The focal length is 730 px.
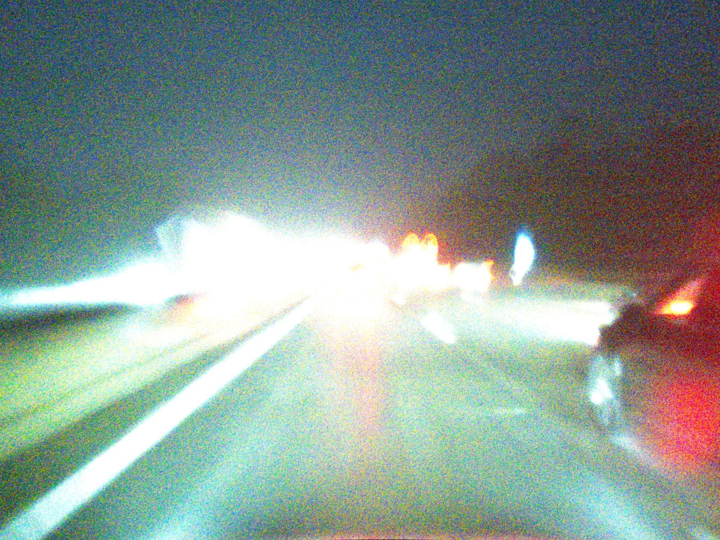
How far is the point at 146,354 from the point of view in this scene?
9838 mm

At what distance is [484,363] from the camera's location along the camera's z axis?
11.9m

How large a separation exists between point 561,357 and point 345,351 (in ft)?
12.6

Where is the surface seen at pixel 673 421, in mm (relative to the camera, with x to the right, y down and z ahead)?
(2375, 1098, 5452)

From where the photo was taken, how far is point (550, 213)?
64.9 meters

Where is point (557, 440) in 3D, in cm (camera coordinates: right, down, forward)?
(179, 147, 657)

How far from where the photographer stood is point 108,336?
850cm

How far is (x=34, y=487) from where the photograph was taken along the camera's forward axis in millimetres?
5129

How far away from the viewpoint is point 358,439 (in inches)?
258

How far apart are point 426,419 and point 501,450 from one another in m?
1.41

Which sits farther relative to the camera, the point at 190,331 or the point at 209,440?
the point at 190,331

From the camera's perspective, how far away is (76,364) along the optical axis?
291 inches

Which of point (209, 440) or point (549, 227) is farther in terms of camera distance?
point (549, 227)

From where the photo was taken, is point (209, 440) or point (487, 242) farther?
point (487, 242)

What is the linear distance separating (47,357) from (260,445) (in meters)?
2.16

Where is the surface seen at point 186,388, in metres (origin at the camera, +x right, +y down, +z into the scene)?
(-2.19, 1.42, 9.24)

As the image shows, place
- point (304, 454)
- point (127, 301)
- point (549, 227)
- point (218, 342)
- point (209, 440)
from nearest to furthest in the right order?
point (304, 454), point (209, 440), point (218, 342), point (127, 301), point (549, 227)

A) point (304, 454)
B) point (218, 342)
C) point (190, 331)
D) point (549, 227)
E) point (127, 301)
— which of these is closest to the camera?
point (304, 454)

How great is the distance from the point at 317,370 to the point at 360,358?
1735mm

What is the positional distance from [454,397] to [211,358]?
16.5 ft

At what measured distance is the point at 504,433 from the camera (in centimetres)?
688

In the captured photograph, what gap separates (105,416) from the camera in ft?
25.0

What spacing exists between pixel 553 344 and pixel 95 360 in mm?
9473
